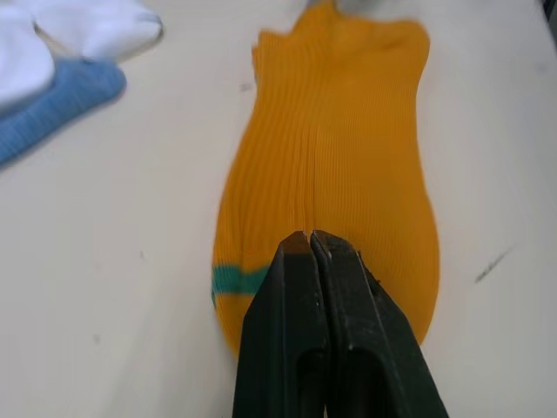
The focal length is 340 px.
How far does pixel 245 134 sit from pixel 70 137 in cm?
10.1

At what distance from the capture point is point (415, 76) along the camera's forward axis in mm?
171

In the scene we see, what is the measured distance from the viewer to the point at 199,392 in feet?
0.32

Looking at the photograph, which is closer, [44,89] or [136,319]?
[136,319]

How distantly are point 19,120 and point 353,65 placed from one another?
0.595ft

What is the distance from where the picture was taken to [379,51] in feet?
0.60

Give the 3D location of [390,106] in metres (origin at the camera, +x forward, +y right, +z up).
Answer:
(0.153, 0.050, 0.045)

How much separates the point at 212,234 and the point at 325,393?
0.269ft

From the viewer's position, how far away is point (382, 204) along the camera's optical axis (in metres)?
0.12

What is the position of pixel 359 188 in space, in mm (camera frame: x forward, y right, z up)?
(124, 29, 7)

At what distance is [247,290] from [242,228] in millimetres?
23

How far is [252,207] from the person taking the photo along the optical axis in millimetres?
125

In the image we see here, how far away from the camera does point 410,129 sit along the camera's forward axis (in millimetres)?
146

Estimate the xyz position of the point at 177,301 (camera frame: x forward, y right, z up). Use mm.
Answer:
(116, -34, -31)

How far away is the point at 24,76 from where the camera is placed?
0.21m

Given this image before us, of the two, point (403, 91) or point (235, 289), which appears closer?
point (235, 289)

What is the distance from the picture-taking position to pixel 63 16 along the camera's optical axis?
276mm

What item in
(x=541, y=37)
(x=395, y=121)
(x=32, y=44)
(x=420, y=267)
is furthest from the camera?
(x=32, y=44)

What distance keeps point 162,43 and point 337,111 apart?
0.503 ft

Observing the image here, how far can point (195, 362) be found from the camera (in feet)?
0.34

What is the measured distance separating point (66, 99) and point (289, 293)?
0.19 meters

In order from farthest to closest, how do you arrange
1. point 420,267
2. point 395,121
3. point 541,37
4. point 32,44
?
point 32,44, point 541,37, point 395,121, point 420,267

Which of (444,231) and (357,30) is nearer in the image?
(444,231)
